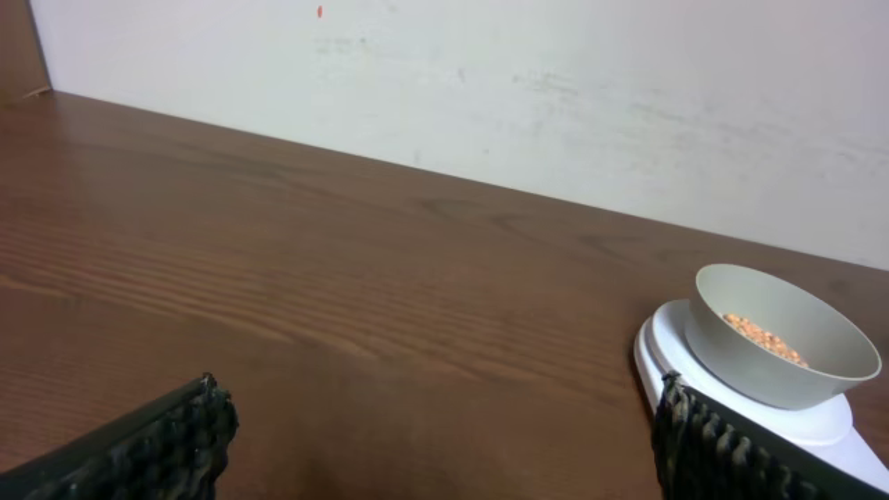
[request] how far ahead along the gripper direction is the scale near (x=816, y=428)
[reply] Approx. 148 millimetres.
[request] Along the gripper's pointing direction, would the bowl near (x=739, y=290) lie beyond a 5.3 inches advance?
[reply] Yes.
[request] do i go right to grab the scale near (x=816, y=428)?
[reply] Yes.
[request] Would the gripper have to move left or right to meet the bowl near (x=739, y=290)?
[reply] Right.
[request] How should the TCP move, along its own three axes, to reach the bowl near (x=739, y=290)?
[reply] Right 241 millimetres, down 121 millimetres, forward 247 millimetres.
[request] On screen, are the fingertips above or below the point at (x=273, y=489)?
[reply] Above.
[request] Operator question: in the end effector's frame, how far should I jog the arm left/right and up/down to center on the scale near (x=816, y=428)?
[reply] Right 249 millimetres, down 169 millimetres.
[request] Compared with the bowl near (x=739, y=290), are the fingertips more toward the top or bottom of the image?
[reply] Bottom.
